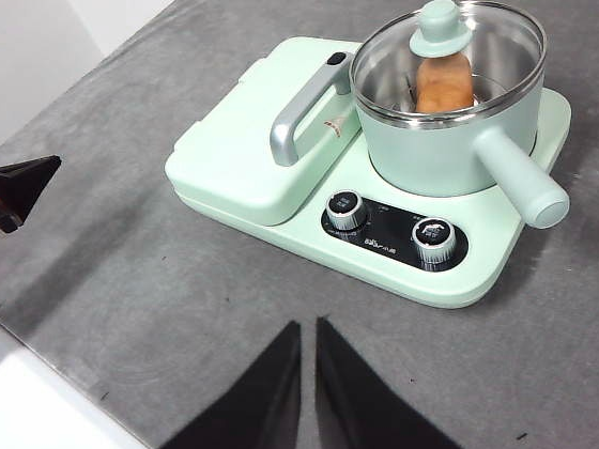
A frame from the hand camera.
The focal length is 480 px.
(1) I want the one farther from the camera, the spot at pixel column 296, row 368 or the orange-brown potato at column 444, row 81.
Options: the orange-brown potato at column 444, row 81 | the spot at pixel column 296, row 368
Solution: the orange-brown potato at column 444, row 81
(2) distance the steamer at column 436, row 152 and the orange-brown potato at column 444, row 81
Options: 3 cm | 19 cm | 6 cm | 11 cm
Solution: 6 cm
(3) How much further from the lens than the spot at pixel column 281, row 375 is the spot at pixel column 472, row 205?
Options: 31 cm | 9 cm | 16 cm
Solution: 31 cm
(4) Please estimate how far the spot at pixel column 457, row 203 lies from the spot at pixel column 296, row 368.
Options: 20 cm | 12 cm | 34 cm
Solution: 34 cm
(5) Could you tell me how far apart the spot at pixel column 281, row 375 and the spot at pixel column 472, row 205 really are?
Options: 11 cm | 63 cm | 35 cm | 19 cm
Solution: 35 cm
